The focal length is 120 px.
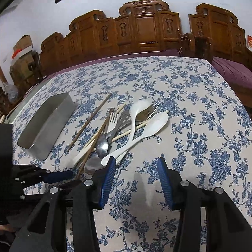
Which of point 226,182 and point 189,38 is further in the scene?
point 189,38

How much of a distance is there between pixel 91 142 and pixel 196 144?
0.21 metres

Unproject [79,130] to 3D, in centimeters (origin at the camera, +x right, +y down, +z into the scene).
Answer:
(-11.8, 0.9, 28.3)

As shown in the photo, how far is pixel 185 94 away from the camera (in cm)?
28.9

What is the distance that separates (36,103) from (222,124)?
31.30 inches

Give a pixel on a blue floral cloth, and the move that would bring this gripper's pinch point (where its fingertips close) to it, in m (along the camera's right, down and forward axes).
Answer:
(205,135), offset (0.142, -0.024, 0.068)

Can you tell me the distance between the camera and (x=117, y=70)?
1.622ft

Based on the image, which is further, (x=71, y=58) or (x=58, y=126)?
(x=71, y=58)

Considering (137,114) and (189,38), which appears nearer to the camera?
(137,114)

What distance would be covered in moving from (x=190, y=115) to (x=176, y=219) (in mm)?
212

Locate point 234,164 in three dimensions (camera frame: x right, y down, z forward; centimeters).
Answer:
(19.3, 6.7, 14.0)

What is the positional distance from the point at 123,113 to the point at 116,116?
0.02 m

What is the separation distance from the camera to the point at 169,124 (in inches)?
9.24

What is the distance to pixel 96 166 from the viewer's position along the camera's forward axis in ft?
0.66

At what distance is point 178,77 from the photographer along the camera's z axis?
0.36 m

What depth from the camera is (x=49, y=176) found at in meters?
0.15

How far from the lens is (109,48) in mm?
1144

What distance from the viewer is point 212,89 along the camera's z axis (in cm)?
28.8
